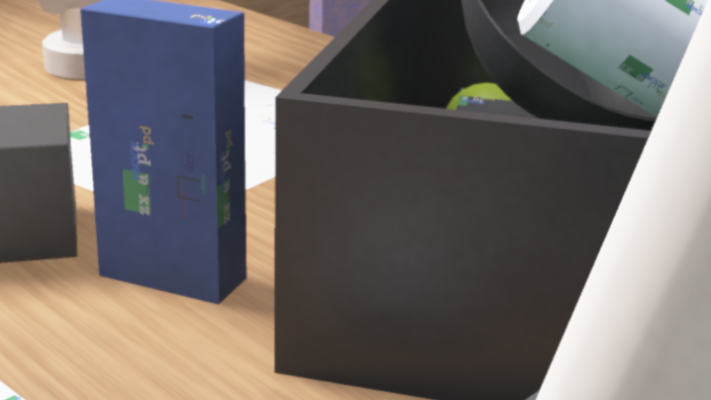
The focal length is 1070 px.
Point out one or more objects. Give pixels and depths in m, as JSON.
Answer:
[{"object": "jar", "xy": [614, 17], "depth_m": 0.631}, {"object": "box", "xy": [167, 144], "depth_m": 0.666}]

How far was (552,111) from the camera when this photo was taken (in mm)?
695

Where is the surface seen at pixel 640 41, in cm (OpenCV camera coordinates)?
(16.7, -9.4, 63.4)

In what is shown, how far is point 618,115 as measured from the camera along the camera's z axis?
2.225 ft

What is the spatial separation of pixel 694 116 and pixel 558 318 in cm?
32.5

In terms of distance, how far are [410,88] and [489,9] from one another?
0.136 meters

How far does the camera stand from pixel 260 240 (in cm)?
78.9

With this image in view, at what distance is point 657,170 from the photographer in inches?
10.74

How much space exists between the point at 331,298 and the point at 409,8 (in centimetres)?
33.1

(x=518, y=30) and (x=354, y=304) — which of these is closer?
(x=354, y=304)

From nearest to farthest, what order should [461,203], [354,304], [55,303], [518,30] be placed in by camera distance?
[461,203], [354,304], [55,303], [518,30]

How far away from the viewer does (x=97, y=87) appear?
67.1cm

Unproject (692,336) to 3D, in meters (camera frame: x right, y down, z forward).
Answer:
(0.085, 0.034, 0.273)

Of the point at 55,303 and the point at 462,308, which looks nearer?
the point at 462,308

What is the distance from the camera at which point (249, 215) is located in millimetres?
827

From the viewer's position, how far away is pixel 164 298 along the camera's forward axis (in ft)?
2.314

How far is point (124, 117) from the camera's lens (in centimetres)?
67.2

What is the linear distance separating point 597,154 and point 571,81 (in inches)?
10.64
